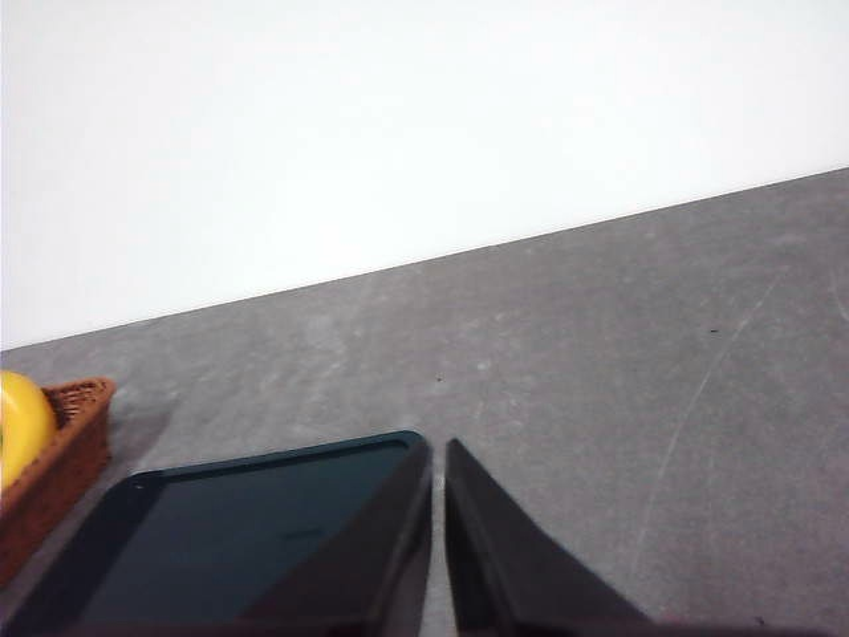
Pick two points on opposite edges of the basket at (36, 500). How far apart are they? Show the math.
Real span ≈ 16.8 cm
Edge pixels: (15, 574), (94, 379)
Span in pixels = √((94 - 15)² + (574 - 379)²) = 210 px
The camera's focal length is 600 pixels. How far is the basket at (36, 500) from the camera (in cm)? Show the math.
Distance = focal length × real span / span in pixels = 600 × 16.8 / 210 = 48.0 cm
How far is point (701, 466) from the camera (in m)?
0.36
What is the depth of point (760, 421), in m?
0.37
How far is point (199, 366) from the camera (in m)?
0.65
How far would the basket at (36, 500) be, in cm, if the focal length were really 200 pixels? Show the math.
Distance = focal length × real span / span in pixels = 200 × 16.8 / 210 = 16.0 cm
